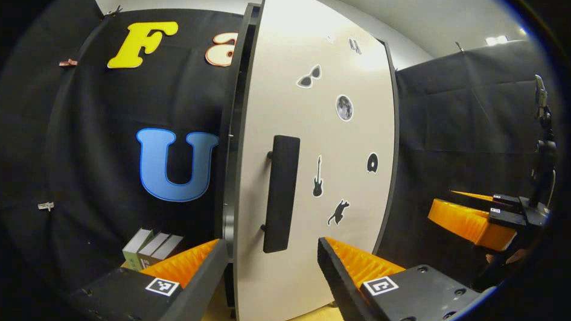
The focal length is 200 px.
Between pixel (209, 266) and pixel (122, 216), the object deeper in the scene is pixel (122, 216).
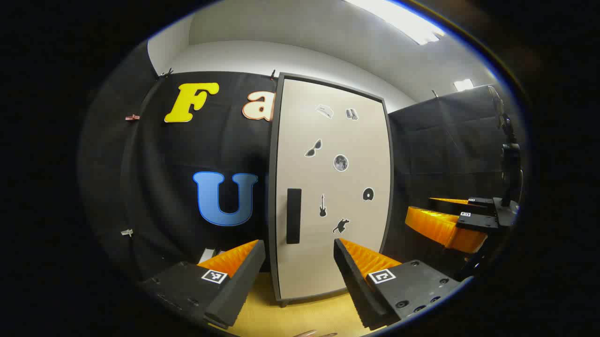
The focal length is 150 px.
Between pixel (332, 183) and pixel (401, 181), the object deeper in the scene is pixel (401, 181).
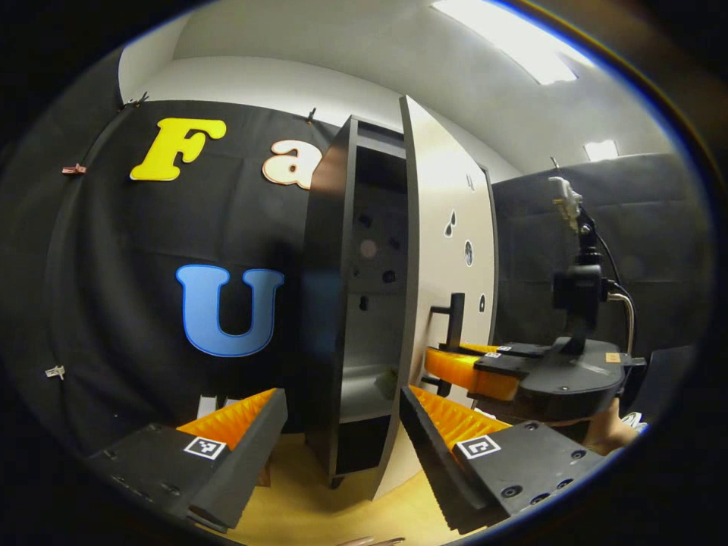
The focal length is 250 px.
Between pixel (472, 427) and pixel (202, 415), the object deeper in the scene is pixel (202, 415).
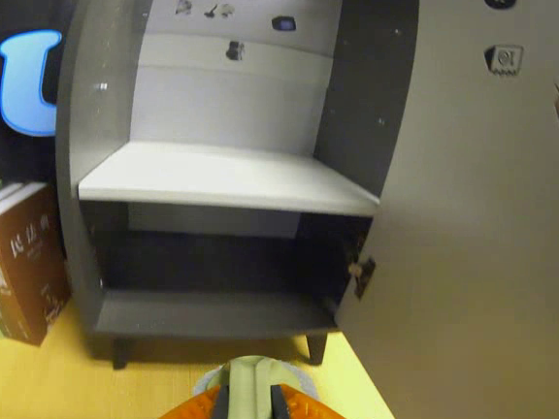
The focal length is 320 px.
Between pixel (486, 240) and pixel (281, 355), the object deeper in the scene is pixel (281, 355).
